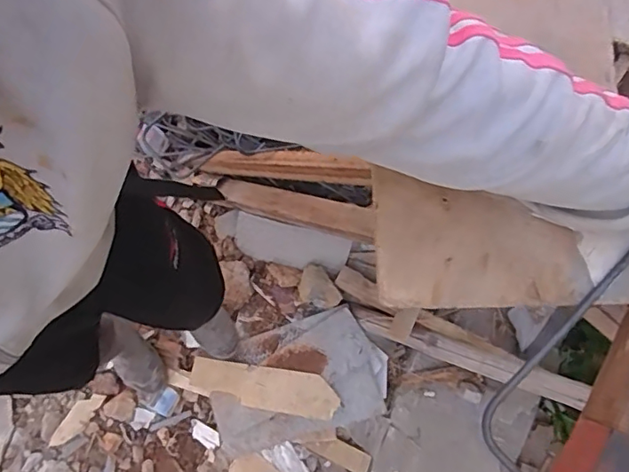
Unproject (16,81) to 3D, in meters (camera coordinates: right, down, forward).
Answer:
(-0.101, -0.052, 0.184)

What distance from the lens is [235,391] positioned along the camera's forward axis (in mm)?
1341

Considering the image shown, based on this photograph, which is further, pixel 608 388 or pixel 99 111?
pixel 608 388

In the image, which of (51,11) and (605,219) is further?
(605,219)

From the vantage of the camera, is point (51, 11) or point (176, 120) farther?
point (176, 120)

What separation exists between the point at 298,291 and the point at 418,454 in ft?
1.657

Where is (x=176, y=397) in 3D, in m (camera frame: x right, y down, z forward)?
(-0.344, 0.403, 1.357)

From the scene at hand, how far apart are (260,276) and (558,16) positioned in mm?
1061

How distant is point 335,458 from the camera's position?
135.0 centimetres

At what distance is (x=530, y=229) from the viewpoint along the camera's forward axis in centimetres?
41.8

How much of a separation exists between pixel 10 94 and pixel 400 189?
0.918ft

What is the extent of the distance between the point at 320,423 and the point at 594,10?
3.631ft

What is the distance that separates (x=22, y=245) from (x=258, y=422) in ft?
3.788

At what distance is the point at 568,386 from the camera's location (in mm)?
1135

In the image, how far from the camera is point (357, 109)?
0.885 ft

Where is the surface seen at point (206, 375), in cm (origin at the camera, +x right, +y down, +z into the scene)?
(-26.8, 34.7, 135.3)

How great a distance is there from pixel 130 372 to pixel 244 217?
0.470 metres

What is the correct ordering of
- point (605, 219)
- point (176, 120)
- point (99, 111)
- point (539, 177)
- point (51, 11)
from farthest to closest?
point (176, 120), point (605, 219), point (539, 177), point (99, 111), point (51, 11)

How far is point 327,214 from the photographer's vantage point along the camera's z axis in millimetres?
1163

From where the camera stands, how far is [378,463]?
1.335 metres

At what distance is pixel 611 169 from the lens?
349mm

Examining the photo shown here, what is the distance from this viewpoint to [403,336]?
1337mm

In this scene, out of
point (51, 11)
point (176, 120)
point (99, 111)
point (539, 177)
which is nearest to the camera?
point (51, 11)
